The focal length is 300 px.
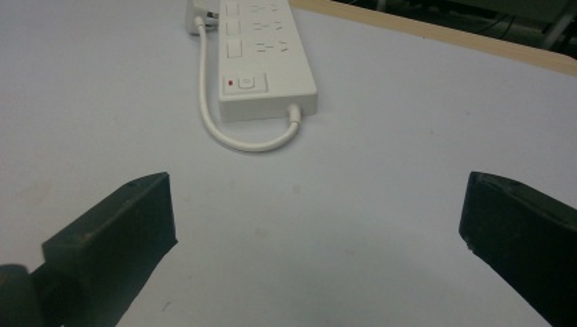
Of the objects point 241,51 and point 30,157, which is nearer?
point 30,157

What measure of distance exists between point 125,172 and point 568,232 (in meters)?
0.247

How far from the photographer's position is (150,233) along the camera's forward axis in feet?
0.253

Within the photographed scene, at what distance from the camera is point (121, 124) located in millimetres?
259

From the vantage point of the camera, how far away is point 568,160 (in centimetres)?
24.6

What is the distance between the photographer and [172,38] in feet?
1.149

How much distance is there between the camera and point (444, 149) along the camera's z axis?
25.0 centimetres

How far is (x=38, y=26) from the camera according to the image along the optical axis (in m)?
0.360

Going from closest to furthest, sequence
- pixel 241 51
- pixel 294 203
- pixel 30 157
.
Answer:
pixel 294 203 < pixel 30 157 < pixel 241 51

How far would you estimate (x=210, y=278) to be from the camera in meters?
0.179

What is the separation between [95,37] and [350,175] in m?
0.340

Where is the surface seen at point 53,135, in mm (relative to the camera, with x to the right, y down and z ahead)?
(-198, -23, 249)

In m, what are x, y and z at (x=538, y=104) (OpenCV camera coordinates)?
(0.248, -0.058, 0.291)

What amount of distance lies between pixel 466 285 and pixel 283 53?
24.1 centimetres

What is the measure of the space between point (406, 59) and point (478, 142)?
12.9cm

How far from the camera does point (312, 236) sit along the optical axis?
198 millimetres

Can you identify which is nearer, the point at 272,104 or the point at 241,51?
the point at 272,104

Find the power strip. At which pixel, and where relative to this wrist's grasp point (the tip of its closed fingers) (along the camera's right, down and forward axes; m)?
[266, 55], offset (-0.030, -0.112, 0.176)
